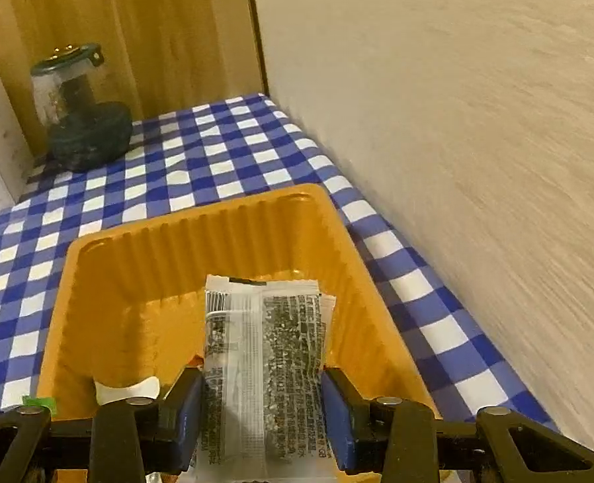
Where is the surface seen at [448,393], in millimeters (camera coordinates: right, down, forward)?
(102, 99, 308)

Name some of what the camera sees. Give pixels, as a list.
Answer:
- clear black-printed packet [264, 366]

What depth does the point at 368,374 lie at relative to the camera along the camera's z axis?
0.289 meters

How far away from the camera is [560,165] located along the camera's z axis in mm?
232

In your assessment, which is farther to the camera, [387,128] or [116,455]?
[387,128]

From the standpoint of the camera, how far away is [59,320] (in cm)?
31.2

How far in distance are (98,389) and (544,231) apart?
0.988 feet

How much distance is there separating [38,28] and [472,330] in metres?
0.698

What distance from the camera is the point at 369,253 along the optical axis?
17.12 inches

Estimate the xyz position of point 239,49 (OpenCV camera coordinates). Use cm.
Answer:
(-8.8, -31.0, 75.3)

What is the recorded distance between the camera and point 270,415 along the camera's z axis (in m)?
0.135

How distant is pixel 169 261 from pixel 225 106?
429 millimetres

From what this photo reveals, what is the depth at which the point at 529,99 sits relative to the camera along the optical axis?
9.43 inches

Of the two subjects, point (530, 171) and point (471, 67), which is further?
point (471, 67)

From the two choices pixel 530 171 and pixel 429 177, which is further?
pixel 429 177

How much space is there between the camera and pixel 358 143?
50.1cm

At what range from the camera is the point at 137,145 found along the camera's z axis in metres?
0.694

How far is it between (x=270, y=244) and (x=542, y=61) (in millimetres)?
265
